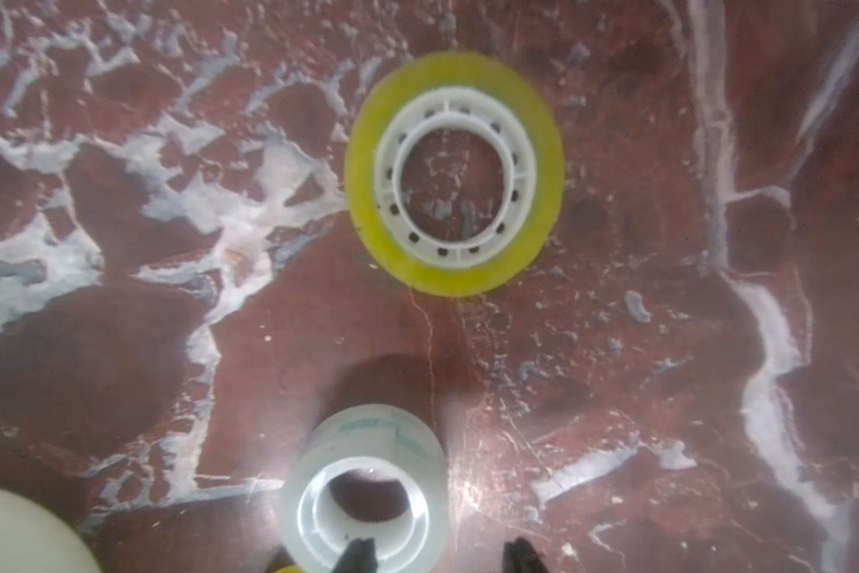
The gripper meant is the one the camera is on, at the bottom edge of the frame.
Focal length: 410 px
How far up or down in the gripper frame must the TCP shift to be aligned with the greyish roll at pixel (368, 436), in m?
Aligning the fingers with the greyish roll at pixel (368, 436), as seen in the wrist camera, takes a vertical move of 0.017m up.
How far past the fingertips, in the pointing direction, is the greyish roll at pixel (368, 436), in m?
The fingertips would draw level with the greyish roll at pixel (368, 436) after a forward move of 0.021m.
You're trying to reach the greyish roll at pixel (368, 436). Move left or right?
Relative to the gripper, the greyish roll at pixel (368, 436) is on the left.
